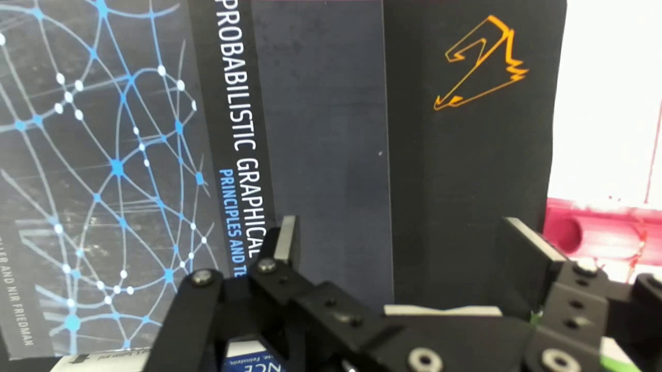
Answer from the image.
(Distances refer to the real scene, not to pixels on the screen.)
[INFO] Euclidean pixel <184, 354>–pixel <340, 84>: 14.4 centimeters
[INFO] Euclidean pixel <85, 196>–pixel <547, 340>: 21.6 centimeters
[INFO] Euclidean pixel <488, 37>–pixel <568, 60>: 5.8 centimeters
